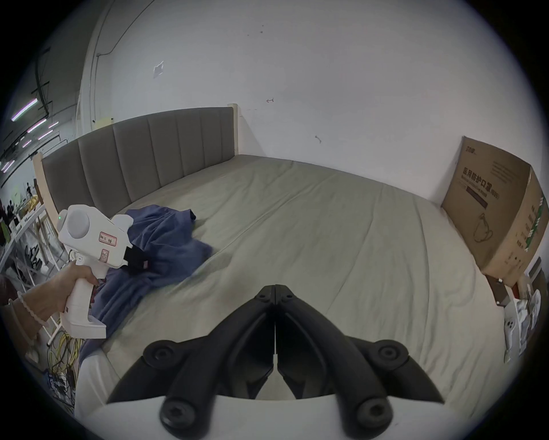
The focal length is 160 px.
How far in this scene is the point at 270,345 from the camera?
8.3cm

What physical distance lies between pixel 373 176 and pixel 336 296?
0.848 m

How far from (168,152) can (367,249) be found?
0.873 metres

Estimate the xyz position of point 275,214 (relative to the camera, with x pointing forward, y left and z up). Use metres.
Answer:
(0.474, -0.003, 0.016)

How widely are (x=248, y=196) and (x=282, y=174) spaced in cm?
27.5

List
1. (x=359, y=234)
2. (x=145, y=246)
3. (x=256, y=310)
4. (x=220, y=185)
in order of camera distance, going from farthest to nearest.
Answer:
(x=220, y=185)
(x=359, y=234)
(x=145, y=246)
(x=256, y=310)

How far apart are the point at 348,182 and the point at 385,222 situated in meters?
0.343

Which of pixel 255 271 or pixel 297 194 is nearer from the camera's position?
pixel 255 271

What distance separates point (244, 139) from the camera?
1071 millimetres

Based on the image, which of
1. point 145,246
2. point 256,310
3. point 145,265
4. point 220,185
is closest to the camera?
point 256,310

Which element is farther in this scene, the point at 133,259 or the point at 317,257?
the point at 317,257

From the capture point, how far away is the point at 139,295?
223 millimetres

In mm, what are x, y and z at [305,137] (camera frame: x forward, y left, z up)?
(900, -191, 508)

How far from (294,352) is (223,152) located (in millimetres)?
1098

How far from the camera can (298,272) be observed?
313 mm

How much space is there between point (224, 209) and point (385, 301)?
486 mm

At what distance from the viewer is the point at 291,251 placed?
36.0 centimetres

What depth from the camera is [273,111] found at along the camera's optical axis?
88.7cm

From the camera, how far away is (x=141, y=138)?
18.42 inches

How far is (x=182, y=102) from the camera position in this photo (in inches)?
42.57

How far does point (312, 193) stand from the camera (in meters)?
0.606

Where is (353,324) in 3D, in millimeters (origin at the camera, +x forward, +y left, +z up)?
(219, -135, -179)

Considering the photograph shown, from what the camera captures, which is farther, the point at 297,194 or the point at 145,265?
the point at 297,194
